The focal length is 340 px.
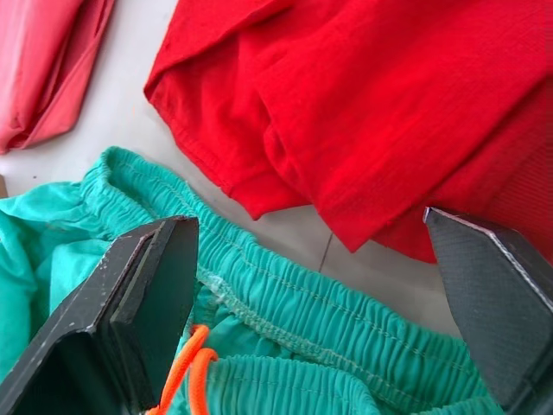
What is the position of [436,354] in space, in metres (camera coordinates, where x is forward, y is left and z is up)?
(0.096, -0.046, -0.043)

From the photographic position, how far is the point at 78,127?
26.6 centimetres

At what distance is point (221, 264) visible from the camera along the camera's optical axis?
0.135 meters

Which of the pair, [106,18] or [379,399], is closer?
[379,399]

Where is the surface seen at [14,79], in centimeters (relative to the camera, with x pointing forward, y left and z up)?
(26.7, 20.9, 10.0)

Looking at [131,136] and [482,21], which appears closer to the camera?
[482,21]

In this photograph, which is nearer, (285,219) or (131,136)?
(285,219)

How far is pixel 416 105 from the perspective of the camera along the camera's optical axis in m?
0.100

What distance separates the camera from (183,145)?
180 millimetres

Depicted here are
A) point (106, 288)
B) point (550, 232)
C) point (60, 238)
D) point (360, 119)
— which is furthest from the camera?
point (60, 238)

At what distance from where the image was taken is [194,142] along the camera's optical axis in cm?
17.5

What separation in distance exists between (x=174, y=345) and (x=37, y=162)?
0.974 feet

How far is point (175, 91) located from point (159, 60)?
0.024 metres

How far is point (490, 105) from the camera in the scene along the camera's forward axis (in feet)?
0.294

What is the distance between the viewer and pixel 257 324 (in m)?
0.117

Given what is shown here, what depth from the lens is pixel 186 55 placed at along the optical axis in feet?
0.602

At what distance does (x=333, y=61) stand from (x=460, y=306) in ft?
0.277

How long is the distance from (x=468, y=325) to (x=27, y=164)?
1.176ft

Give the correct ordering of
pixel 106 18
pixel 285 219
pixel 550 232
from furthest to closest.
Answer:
pixel 106 18
pixel 285 219
pixel 550 232

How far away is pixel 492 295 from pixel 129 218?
0.149 meters

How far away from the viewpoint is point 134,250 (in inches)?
2.71

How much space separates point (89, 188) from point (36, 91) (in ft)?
0.505

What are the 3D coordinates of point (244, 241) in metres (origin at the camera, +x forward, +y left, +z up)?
(0.138, 0.013, -0.015)
